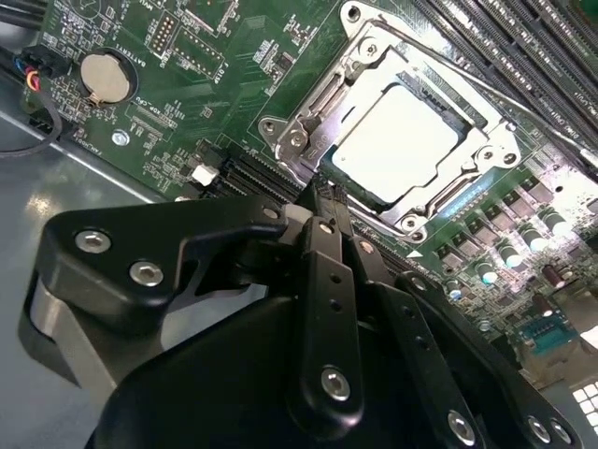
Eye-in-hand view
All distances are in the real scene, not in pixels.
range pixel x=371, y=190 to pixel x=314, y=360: 11.7 centimetres.
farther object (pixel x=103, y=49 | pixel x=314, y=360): Pixel x=103, y=49.
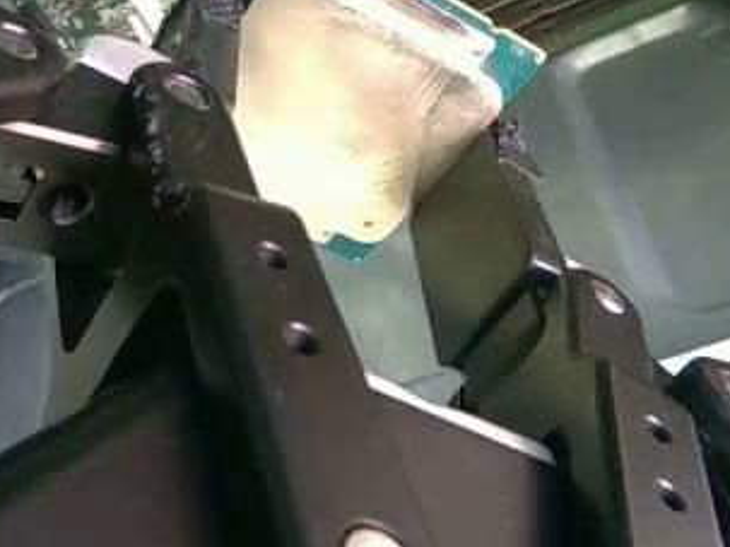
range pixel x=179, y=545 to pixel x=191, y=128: 5.1 centimetres.
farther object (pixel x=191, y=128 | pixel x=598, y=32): Pixel x=598, y=32.
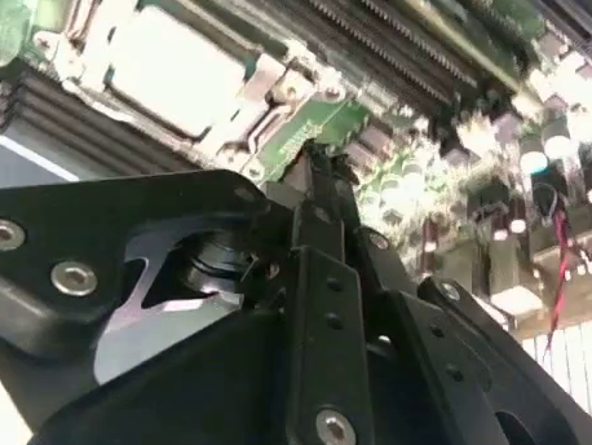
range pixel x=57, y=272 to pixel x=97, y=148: 17.1 centimetres.
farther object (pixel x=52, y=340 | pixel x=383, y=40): Pixel x=383, y=40.
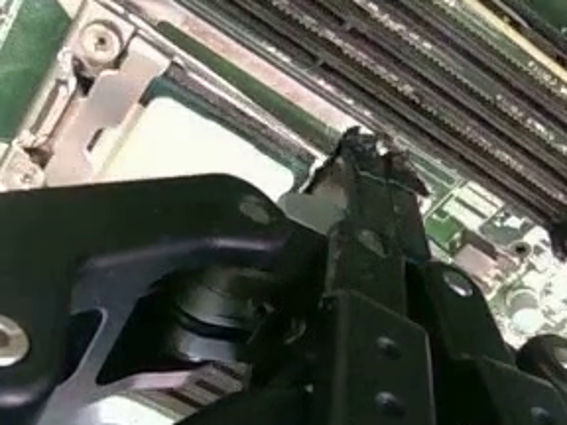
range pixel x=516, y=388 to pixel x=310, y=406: 2.7 centimetres.
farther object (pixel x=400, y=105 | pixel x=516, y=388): Pixel x=400, y=105.
